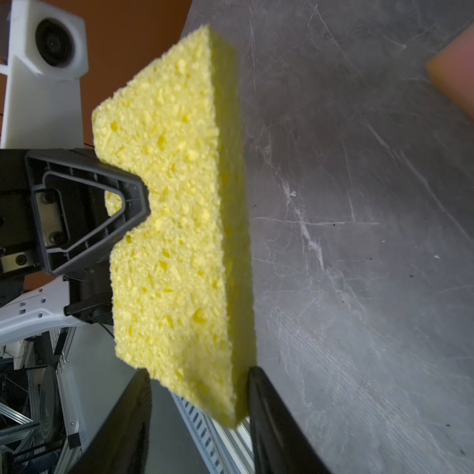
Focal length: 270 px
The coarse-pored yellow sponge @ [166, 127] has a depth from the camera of 10.0 centimeters.
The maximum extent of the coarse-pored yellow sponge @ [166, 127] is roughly 12.3 centimeters.
